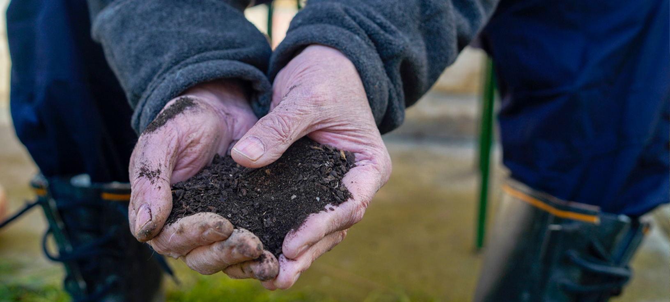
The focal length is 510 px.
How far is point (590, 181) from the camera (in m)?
0.463
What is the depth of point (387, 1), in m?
0.358
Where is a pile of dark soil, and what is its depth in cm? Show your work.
Pixel: (268, 190)
Edge pixels: (173, 207), (352, 166)
Apparent size = sqrt((352 - 173)**2 + (207 - 166)**2) = 184 px
Actual size ~ 12.0 cm
Distance = focal length * actual size / apparent size = 510 * 12.0 / 184 = 33.3 cm
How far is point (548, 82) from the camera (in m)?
0.461
